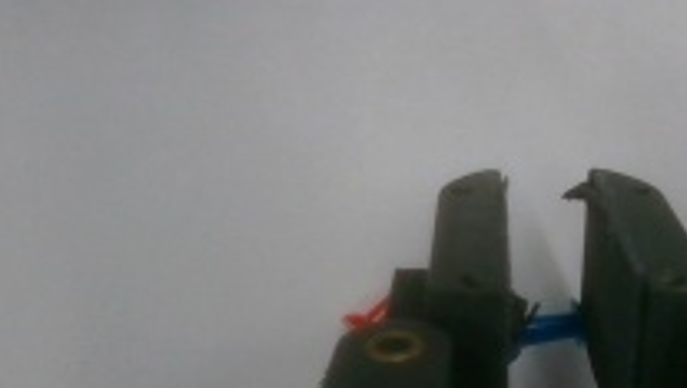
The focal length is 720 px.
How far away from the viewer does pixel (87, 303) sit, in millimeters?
139 millimeters.
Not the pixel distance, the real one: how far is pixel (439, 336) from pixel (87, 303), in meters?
0.089 meters.
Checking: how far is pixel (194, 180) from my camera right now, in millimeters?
145 millimeters.
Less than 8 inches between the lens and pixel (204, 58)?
Yes.
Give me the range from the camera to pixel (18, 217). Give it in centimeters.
15.0 centimeters.
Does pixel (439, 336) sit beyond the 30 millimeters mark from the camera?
Yes.
